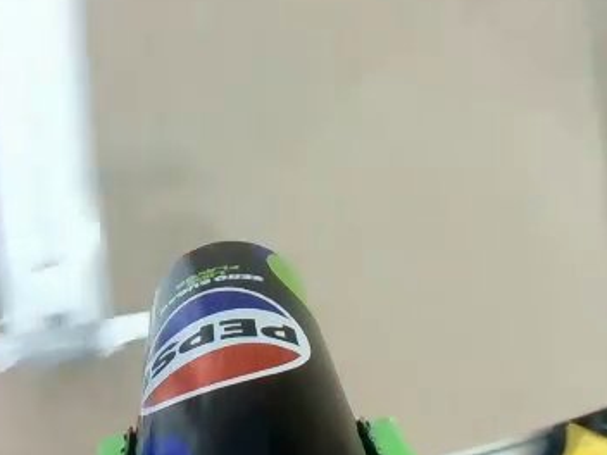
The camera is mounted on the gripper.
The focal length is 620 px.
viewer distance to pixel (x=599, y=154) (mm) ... 523
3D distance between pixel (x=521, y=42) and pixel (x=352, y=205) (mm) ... 212
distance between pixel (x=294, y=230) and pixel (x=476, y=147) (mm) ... 166
